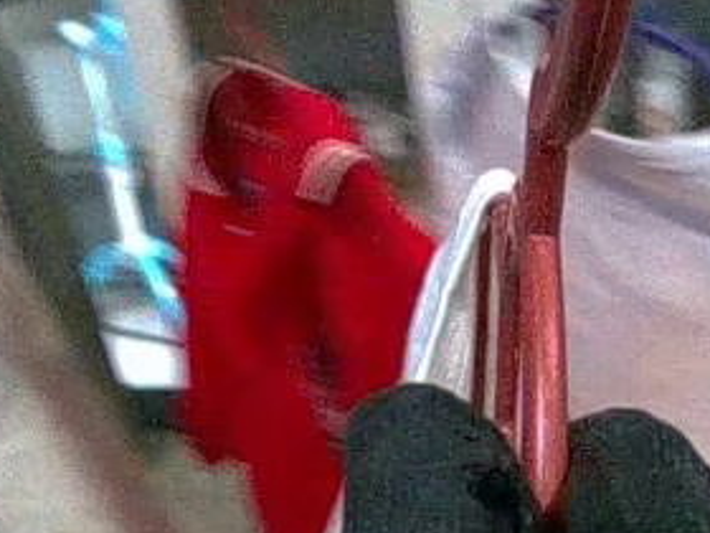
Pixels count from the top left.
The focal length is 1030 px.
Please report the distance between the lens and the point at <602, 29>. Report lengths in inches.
3.2in

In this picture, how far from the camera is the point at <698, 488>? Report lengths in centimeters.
7.5cm

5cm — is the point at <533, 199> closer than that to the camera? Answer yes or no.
no

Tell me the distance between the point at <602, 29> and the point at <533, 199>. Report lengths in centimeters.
2.5cm

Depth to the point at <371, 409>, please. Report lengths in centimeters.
9.1cm

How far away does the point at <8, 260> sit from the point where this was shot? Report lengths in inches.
21.0in

